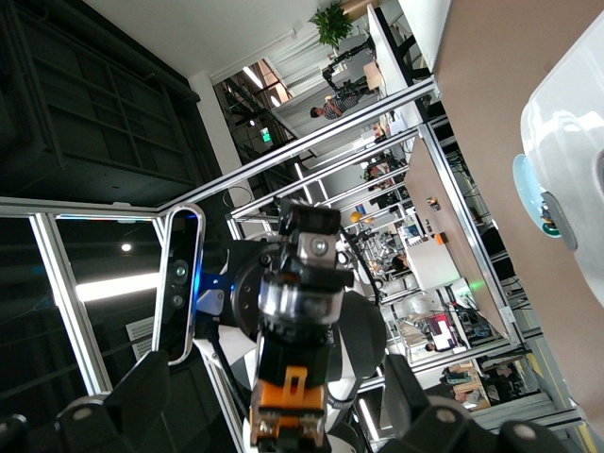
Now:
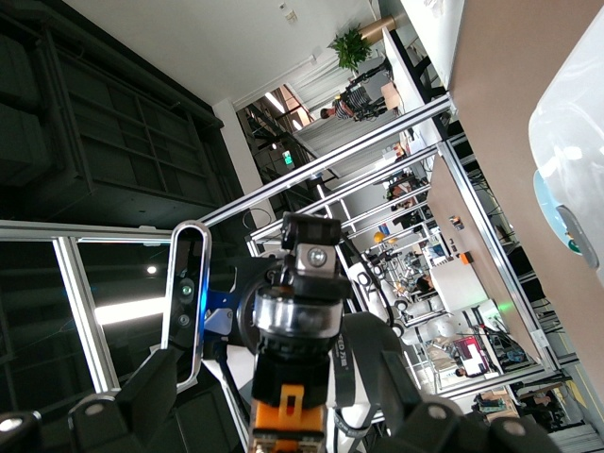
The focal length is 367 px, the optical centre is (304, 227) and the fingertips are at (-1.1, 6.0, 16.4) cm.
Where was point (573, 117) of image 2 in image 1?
[566, 110]
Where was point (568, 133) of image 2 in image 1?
[560, 125]
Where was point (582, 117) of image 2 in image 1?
[575, 111]
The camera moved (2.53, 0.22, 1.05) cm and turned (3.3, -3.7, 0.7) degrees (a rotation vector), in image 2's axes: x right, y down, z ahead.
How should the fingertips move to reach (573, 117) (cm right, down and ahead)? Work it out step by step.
Same point in image 1: (566, 110)
Lens distortion: small
With the camera's turn undone = (566, 110) rotated by (-3.3, 3.7, -0.7) degrees = (597, 124)
Disparity in x = 597 − 573 = 24 px
Pixels from centre = 597 − 304 = 293 px
Depth = (focal length × move right − pixels from centre × move ahead) / disparity = (367 × 2.53 − 293 × 1.05) / 24 = (928.51 − 307.65) / 24 = 620.86 / 24 = 25.9 cm
Right of the camera ≈ 19.3 cm
Down from the camera ≈ -7.9 cm
Offset = (right, down, depth) − fingertips = (19.3, -7.9, 25.9) − (-1.1, 6.0, 16.4) = (20.4, -13.9, 9.5) cm
Between the fingers? no
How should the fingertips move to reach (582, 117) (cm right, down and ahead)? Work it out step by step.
Same point in image 1: (575, 111)
Lens distortion: small
With the camera's turn undone = (575, 111) rotated by (-3.3, 3.7, -0.7) degrees = (607, 125)
Disparity in x = 607 − 582 = 25 px
Pixels from centre = 607 − 304 = 303 px
Depth = (focal length × move right − pixels from centre × move ahead) / disparity = (367 × 2.53 − 303 × 1.05) / 25 = (928.51 − 318.15) / 25 = 610.36 / 25 = 24.4 cm
Right of the camera ≈ 18.8 cm
Down from the camera ≈ -7.5 cm
Offset = (right, down, depth) − fingertips = (18.8, -7.5, 24.4) − (-1.1, 6.0, 16.4) = (19.9, -13.5, 8.0) cm
Between the fingers? no
